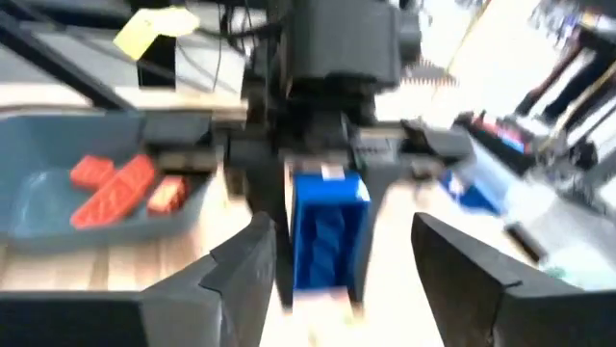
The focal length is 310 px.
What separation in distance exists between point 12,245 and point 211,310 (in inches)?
13.49

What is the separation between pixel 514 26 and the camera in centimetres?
313.6

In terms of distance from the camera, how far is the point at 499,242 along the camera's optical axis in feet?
1.66

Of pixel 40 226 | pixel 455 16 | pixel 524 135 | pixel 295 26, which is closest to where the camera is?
pixel 295 26

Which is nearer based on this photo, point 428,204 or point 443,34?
point 428,204

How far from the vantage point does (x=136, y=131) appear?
0.37 m

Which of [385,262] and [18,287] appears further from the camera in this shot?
[385,262]

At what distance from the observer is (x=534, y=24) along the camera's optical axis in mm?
2961

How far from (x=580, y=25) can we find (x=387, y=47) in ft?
10.74

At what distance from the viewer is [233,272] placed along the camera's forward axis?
66 mm

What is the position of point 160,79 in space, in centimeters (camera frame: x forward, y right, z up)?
(62.1, -30.4, 19.1)

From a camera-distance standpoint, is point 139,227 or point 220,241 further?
point 220,241

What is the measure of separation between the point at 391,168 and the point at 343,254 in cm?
5.1

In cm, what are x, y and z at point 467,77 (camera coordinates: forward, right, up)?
(348.0, 174.6, 109.4)

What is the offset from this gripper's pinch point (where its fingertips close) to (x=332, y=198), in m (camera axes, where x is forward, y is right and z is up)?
(0.018, -0.002, 0.009)

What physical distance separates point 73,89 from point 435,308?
41.1 centimetres

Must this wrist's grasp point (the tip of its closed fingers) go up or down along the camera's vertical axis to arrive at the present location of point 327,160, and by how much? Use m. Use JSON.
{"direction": "up", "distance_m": 0.026}

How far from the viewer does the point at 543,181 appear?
2472 millimetres

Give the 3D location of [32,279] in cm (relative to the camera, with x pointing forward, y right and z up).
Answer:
(28.9, -26.2, -9.7)

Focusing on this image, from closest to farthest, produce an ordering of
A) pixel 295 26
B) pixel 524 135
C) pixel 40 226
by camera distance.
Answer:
1. pixel 295 26
2. pixel 40 226
3. pixel 524 135

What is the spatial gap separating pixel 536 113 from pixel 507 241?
3.16m

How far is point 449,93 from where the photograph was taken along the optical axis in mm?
2968

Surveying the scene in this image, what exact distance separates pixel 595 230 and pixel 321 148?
2.84m

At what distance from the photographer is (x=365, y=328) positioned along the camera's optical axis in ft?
1.14

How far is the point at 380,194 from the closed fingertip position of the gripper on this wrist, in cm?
6.0

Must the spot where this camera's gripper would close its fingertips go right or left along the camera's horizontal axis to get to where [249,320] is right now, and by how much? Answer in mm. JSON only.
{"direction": "left", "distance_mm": 26}

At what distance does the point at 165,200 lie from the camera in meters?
0.35
